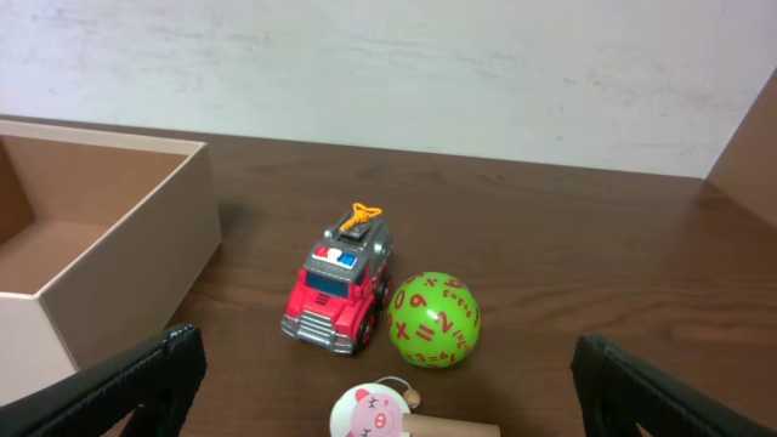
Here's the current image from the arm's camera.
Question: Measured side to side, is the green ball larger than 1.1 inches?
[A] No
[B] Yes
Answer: [B] Yes

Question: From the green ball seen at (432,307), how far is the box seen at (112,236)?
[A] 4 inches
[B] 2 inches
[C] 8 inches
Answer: [C] 8 inches

